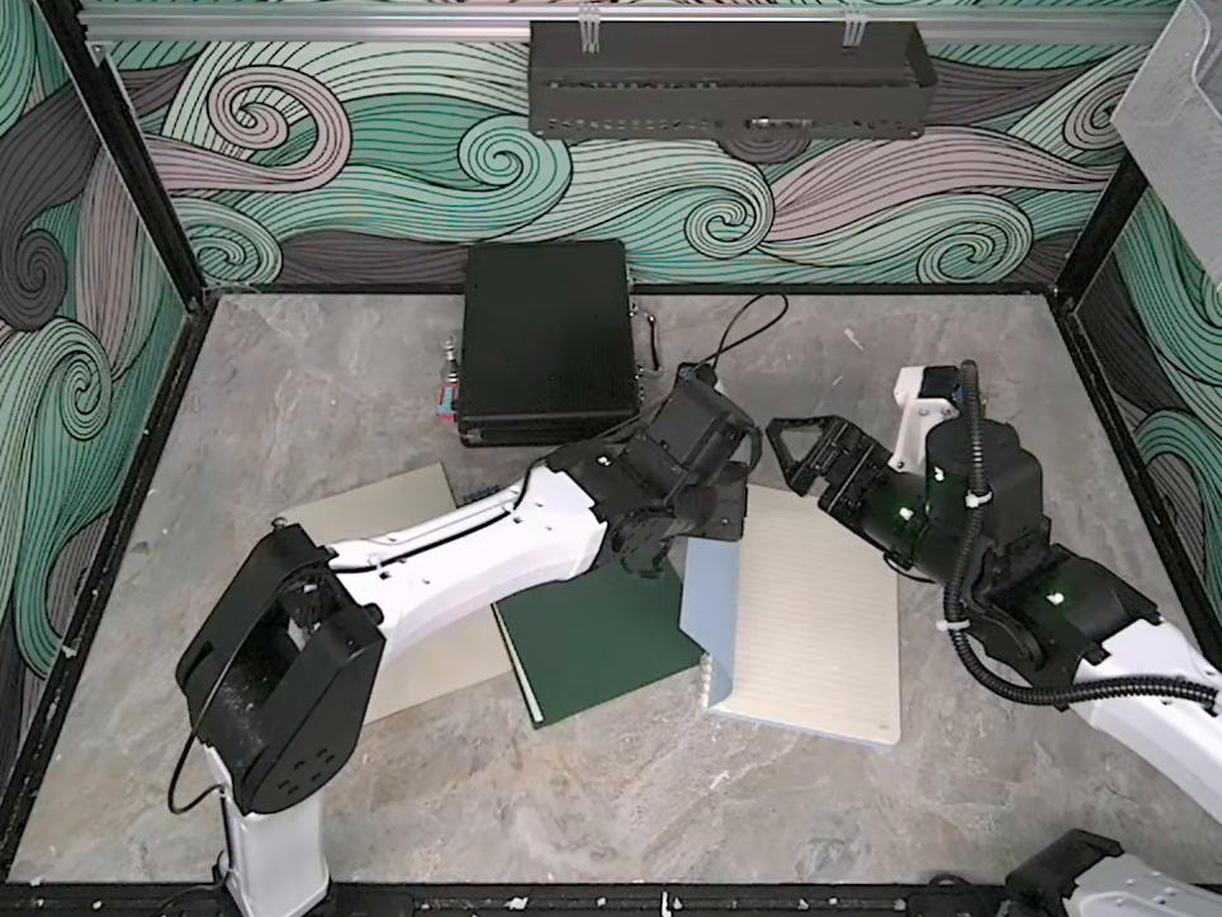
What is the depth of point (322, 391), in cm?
113.6
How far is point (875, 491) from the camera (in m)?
0.690
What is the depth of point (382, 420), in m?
1.106
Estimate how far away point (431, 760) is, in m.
0.848
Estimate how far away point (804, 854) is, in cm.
79.6
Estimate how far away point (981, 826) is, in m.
0.813
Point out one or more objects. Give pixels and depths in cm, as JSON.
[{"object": "black hard case", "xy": [543, 324], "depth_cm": 118.1}]
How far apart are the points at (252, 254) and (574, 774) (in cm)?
79.5
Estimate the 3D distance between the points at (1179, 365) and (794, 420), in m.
0.611
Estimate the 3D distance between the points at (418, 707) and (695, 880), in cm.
28.9
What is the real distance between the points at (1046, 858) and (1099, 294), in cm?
77.4
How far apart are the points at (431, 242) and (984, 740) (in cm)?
88.0
